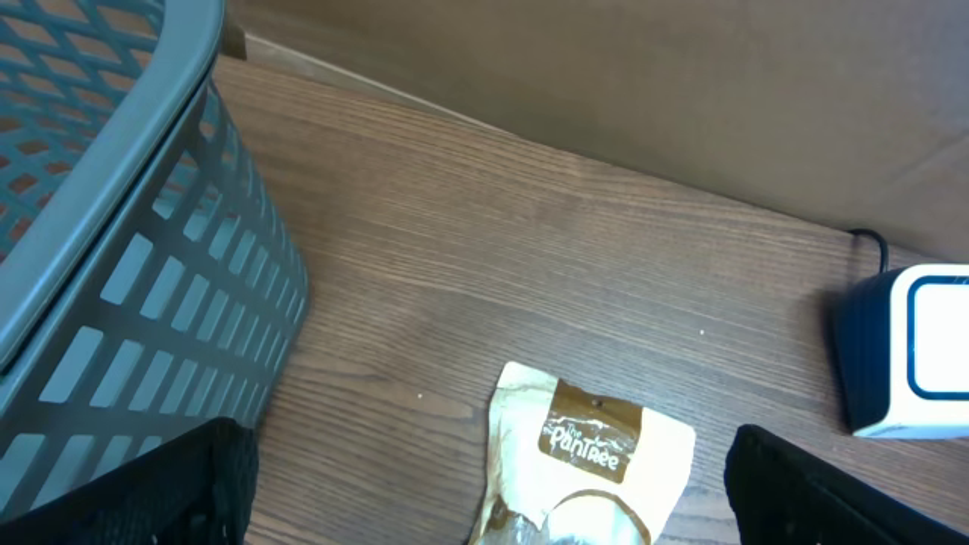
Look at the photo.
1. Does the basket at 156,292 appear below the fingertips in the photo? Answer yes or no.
No.
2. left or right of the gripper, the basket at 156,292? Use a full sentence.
To bring the tool in line with the basket at 156,292, nudge it left.
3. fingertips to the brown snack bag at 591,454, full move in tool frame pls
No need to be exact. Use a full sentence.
From the current fingertip position, the brown snack bag at 591,454 is reached by moving 8 centimeters to the right, 20 centimeters down and 19 centimeters forward.
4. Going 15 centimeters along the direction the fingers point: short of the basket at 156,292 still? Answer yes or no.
no
